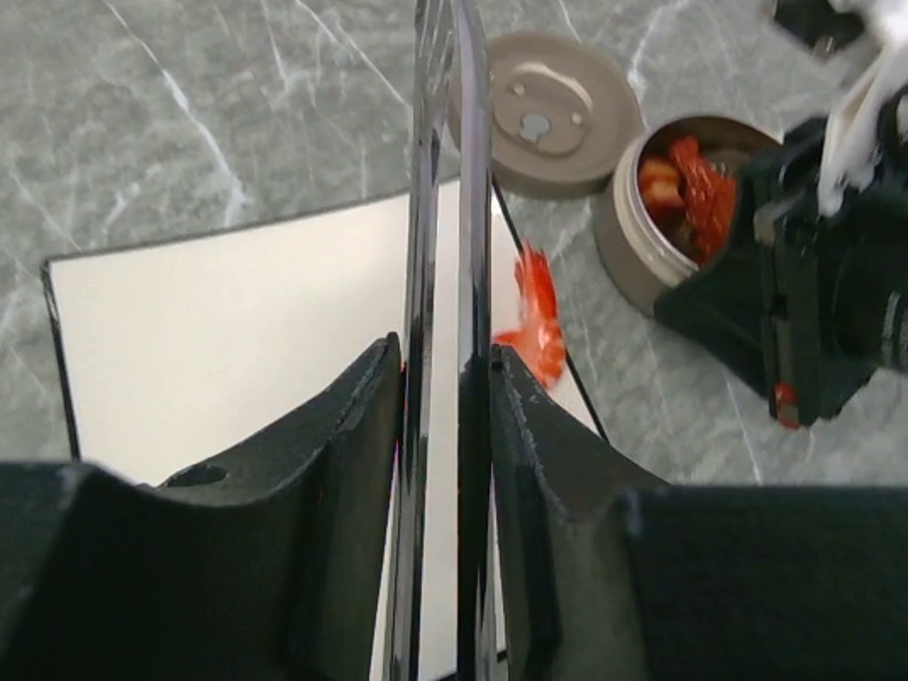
If the gripper moved sideways into the greyish-brown lid, which side of the gripper, right or left, would trail behind the contact, as the camera sees it?
left
With a left-right mirroring error, which side of the gripper would the greyish-brown lid show up on in the camera image, left or right?
left
Tearing strips off a print of this image starting at its top, which of the greyish-brown lid or the shrimp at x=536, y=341 is torn away first?
the greyish-brown lid
